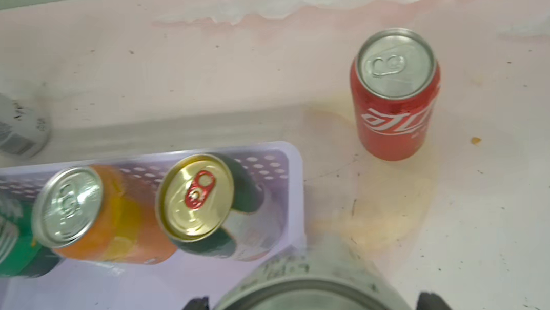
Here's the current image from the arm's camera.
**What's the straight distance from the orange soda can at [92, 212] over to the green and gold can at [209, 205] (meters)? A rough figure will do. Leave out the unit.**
0.09

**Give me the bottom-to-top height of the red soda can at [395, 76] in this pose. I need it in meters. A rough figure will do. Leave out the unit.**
0.11

